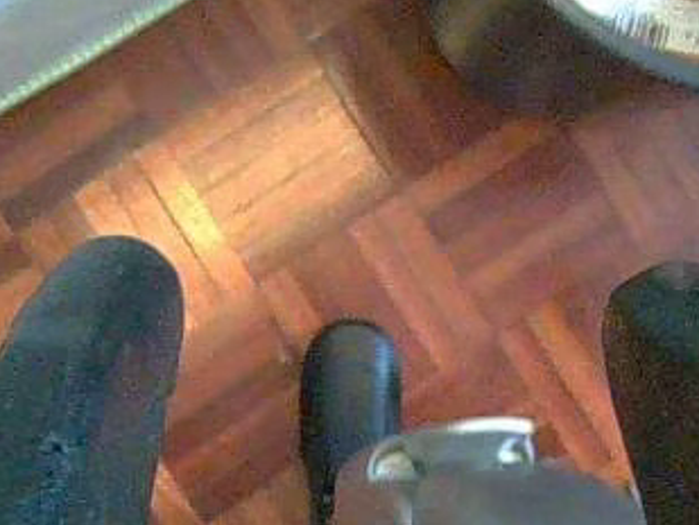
The black bin at <616, 48> has a depth from the camera of 0.333 m.
The wood floor at <252, 164> lies at roughly 0.644 m from the camera.
The surface at <492, 444> appears at a camera distance of 0.306 m.
The direct distance between the black bin at <616, 48> and the wood floor at <252, 164> works out to 0.353 m.
The distance from the camera to the surface at <292, 148> is 0.647 m.
The depth of the surface at <91, 385> is 0.073 m.
